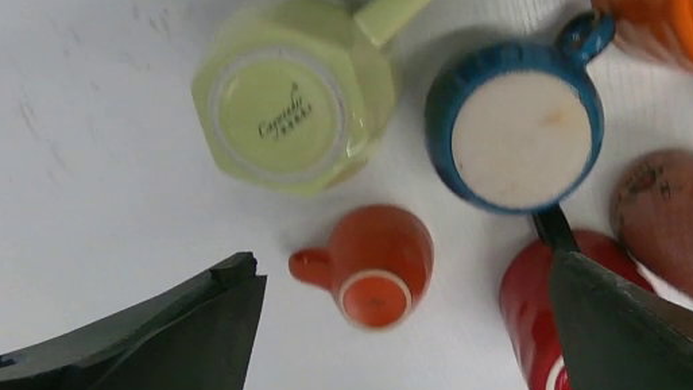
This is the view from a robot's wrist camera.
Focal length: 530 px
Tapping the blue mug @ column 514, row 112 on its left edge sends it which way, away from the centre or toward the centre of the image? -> away from the centre
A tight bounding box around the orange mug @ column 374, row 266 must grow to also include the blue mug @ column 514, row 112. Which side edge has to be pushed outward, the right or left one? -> right
